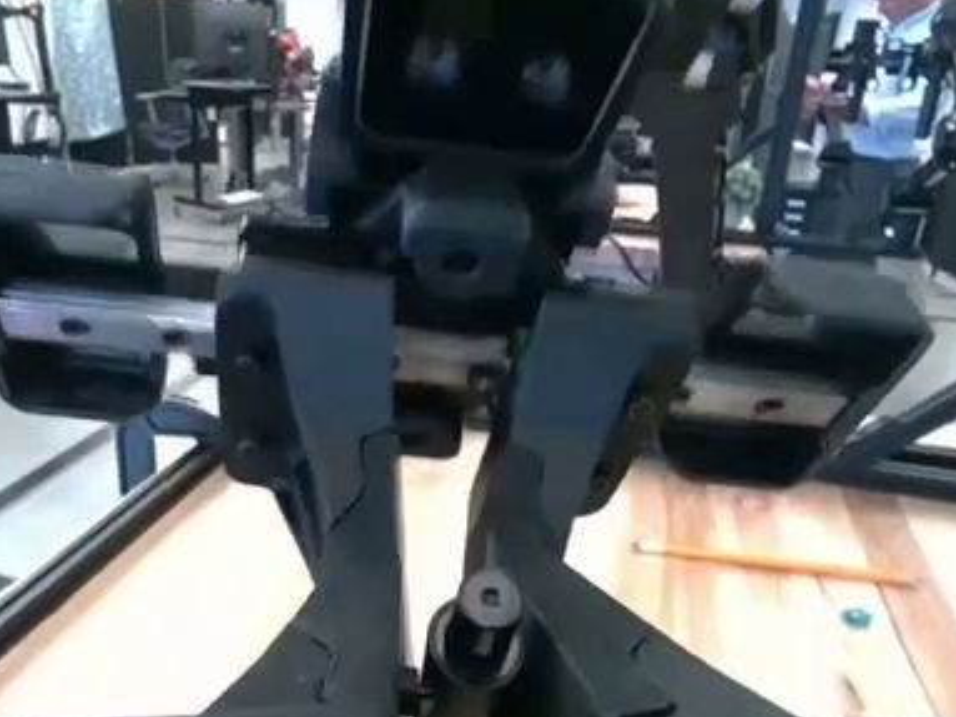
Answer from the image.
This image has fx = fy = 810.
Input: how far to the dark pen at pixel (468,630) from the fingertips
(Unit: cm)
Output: 3.3
